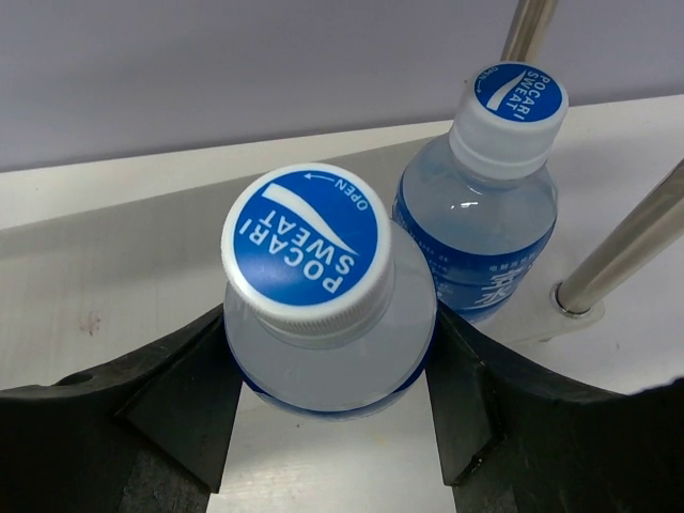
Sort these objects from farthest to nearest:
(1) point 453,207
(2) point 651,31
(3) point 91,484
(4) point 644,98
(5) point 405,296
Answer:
(4) point 644,98, (2) point 651,31, (1) point 453,207, (5) point 405,296, (3) point 91,484

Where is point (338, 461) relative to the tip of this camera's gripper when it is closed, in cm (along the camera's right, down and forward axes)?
(-0.4, 13.7, 16.5)

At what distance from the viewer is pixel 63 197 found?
0.44 metres

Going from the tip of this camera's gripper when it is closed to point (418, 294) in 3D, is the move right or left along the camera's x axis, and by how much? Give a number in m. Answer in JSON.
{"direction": "right", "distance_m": 0.024}

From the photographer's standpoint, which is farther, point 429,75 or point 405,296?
point 429,75

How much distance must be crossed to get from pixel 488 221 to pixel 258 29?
0.31 metres

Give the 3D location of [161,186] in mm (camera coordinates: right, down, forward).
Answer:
(-200, -72, 443)

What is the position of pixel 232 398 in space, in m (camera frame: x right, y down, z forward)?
(-0.036, 0.043, 0.126)

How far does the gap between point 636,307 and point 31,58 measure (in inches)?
22.43

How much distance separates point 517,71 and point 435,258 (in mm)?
67

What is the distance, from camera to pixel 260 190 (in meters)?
0.09

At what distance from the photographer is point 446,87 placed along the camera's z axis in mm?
442

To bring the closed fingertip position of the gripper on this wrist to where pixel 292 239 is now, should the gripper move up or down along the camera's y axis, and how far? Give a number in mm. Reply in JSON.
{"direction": "up", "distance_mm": 21}

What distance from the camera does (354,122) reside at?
47.0cm

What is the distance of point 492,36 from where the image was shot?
1.306ft

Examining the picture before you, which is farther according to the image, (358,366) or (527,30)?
(527,30)

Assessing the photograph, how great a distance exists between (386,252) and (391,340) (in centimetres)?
3.3

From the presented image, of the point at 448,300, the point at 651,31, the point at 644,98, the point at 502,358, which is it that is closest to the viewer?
the point at 502,358

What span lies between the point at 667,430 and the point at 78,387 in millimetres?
79

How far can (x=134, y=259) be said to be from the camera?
0.33 m

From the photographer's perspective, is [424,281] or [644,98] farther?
[644,98]

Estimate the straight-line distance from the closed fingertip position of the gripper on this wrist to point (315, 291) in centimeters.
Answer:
7.3

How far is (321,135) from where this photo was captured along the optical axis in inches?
18.60

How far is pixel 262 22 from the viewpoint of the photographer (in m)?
0.35

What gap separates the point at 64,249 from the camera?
1.103ft

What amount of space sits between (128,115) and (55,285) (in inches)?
7.62

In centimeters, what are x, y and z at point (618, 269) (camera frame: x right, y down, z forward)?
(15.6, 0.9, 24.2)
